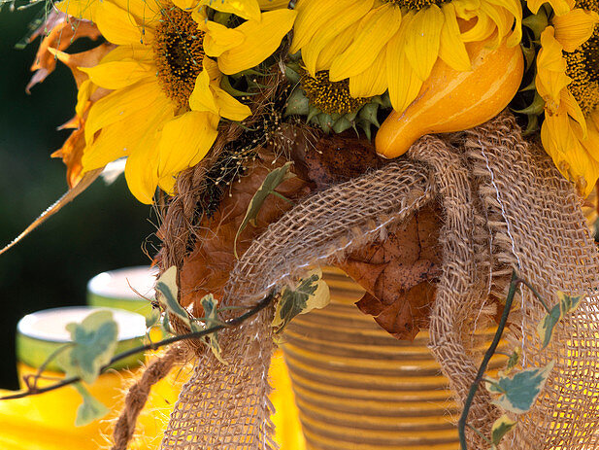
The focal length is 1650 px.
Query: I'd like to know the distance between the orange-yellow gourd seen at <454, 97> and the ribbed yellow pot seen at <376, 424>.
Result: 18.8cm
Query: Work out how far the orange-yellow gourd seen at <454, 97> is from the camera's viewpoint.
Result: 77.4cm
